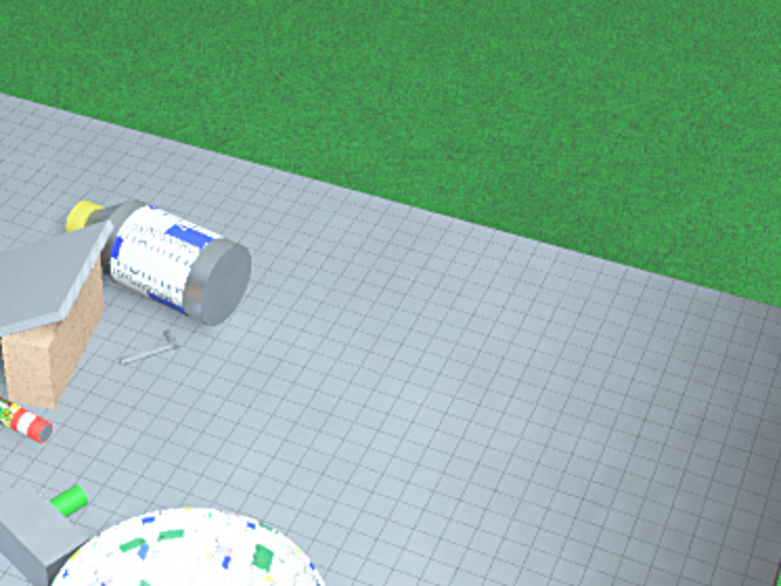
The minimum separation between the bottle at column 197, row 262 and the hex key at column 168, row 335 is 14 millimetres.
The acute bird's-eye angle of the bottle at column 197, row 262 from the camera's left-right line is 31 deg.
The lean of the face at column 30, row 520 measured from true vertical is 90 deg.
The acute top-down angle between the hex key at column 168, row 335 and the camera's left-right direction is 30 deg.
